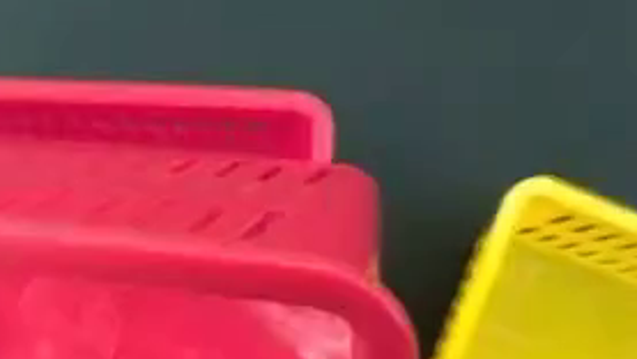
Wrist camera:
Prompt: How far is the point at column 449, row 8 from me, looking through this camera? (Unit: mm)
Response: Approx. 259 mm.

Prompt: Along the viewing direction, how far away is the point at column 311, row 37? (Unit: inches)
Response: Approx. 10.1 in.

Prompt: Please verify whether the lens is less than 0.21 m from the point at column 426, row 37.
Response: No.

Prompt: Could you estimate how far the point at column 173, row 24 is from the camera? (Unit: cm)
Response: Approx. 25.5 cm.

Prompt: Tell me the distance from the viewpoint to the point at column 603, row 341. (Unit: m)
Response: Approx. 0.253 m.

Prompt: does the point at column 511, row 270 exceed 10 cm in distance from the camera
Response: Yes.

